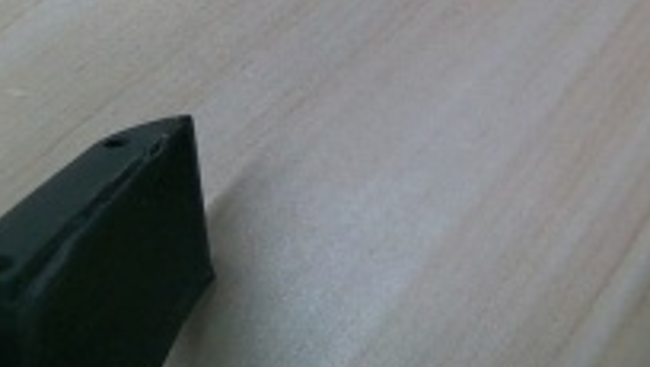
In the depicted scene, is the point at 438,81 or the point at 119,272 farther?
the point at 438,81

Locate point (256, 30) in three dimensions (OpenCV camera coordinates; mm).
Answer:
(-12, -27, 122)

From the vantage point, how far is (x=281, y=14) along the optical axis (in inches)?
4.84

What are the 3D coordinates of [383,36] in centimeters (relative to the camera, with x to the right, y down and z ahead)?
(1.0, -2.5, 11.8)

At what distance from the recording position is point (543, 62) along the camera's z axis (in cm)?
11.2

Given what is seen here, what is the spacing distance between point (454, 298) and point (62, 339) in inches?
2.08

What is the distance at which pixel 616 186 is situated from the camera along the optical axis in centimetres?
10.2

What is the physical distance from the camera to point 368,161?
11.1cm

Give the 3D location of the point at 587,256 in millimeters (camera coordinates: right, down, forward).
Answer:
(39, 11, 99)

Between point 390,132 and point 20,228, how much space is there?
5.8 centimetres

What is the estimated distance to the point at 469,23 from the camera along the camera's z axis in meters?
0.12

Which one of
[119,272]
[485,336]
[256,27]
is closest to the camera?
[119,272]

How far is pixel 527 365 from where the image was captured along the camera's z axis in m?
0.10

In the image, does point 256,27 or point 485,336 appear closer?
point 485,336

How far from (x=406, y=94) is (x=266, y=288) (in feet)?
0.12

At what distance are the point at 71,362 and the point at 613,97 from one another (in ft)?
0.28

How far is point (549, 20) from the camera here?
0.12 m

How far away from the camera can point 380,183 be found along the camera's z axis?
109 mm

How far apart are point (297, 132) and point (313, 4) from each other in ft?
0.08

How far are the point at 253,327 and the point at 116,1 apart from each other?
65mm

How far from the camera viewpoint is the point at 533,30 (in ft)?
0.38

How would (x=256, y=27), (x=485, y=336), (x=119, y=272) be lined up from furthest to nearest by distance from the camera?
(x=256, y=27), (x=485, y=336), (x=119, y=272)

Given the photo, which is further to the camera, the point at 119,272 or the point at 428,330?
the point at 428,330
